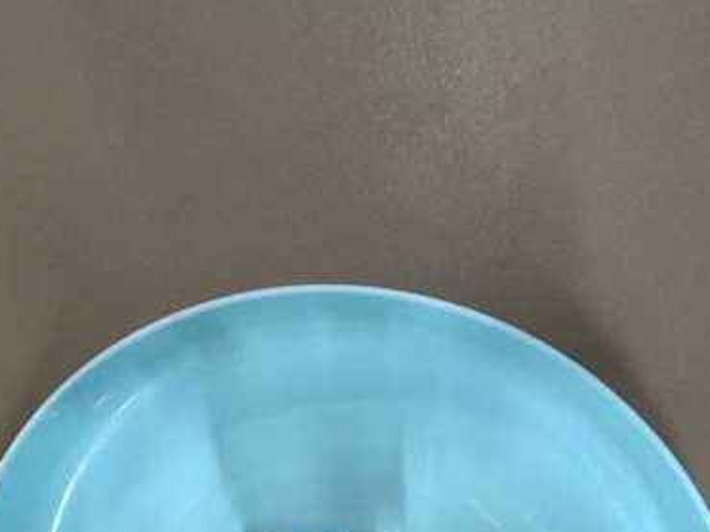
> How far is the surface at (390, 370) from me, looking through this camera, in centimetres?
The camera is 17.2 centimetres from the surface at (390, 370).
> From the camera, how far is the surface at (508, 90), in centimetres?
The surface at (508, 90) sits about 17.4 centimetres away.
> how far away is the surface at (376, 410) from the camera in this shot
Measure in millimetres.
175 millimetres, roughly.
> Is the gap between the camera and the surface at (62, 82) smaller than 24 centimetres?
yes
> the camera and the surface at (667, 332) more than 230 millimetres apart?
no
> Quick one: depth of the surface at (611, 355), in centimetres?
It's about 17.3 centimetres away.
